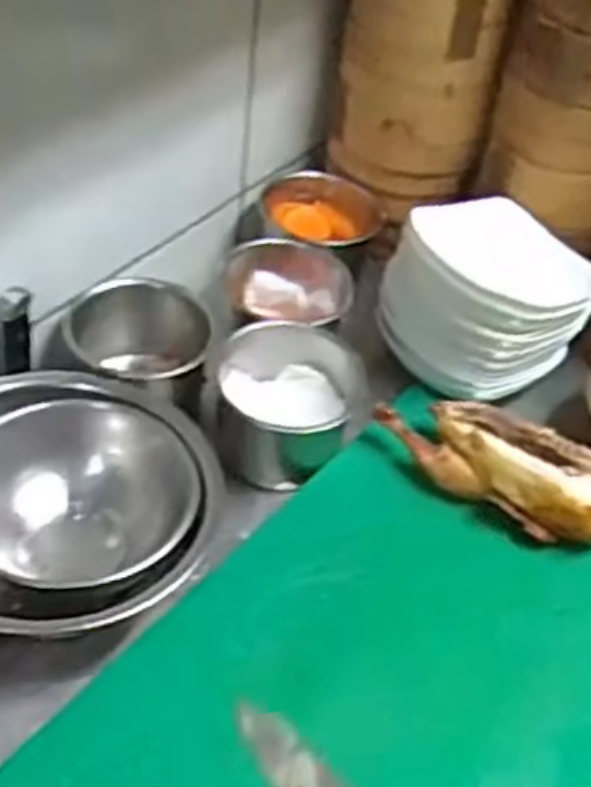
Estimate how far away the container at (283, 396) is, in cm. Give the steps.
Edge pixels: (285, 321), (285, 492)
True size ≈ 14.2 cm
Apparent size = 492 - 321 = 171 px
Focal length ≈ 1010 px
Distance = focal length × true size / apparent size = 1010 × 14.2 / 171 = 83.9 cm
